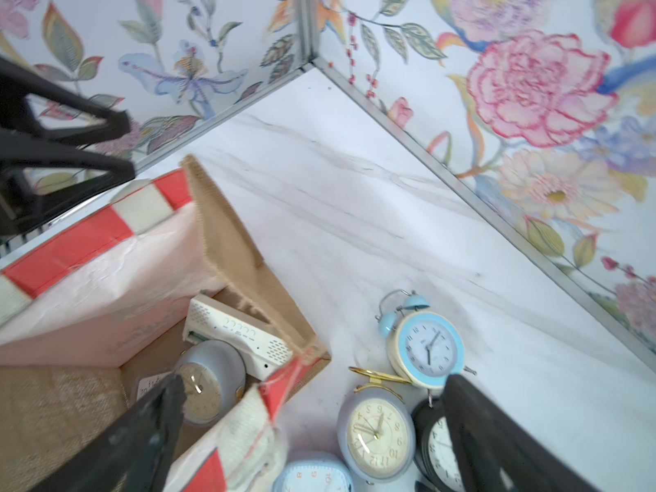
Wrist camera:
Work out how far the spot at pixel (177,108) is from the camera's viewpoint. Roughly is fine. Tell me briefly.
From the viewpoint of this photo, the spot at pixel (177,108) is 0.54 m away.
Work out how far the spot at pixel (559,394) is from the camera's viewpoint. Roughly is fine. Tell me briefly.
From the viewpoint of this photo, the spot at pixel (559,394) is 0.37 m away.
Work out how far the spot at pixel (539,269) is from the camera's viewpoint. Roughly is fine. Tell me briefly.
From the viewpoint of this photo, the spot at pixel (539,269) is 0.42 m away.
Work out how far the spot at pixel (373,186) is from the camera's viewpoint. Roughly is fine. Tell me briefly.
From the viewpoint of this photo, the spot at pixel (373,186) is 0.48 m away.
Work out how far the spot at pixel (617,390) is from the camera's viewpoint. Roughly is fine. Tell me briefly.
From the viewpoint of this photo, the spot at pixel (617,390) is 0.37 m away.
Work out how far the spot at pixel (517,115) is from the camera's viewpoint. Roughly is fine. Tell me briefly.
From the viewpoint of this photo, the spot at pixel (517,115) is 0.37 m away.
